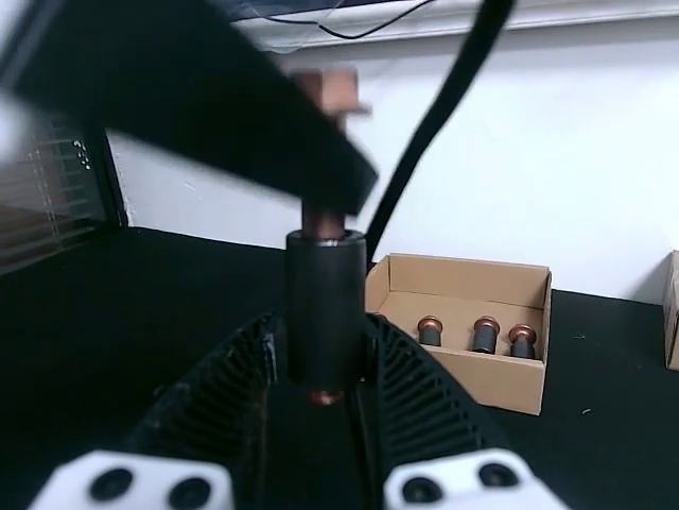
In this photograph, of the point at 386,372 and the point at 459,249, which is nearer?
the point at 386,372

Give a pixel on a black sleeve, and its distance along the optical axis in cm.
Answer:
[326, 303], 12.2 cm

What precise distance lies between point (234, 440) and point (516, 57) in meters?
0.440

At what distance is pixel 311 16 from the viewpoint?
0.552 metres

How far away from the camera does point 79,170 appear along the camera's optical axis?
2.547 ft

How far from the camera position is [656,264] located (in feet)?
1.398

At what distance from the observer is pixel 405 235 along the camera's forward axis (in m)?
0.546

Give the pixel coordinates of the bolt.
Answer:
(327,95)

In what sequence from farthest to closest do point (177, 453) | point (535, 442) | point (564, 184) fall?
point (564, 184)
point (535, 442)
point (177, 453)

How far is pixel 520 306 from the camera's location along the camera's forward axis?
0.453 m

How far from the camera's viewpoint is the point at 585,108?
41.6 cm

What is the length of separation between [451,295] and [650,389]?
187mm

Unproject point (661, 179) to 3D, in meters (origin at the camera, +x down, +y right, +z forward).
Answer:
(-0.057, 0.274, 0.403)

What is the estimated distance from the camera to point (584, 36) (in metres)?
0.405

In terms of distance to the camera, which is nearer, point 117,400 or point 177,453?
point 177,453

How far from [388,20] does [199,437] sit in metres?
0.509

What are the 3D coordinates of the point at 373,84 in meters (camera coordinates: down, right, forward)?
(-0.182, 0.045, 0.538)

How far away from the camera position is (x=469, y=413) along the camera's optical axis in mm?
93

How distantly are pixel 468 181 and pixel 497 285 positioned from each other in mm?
110
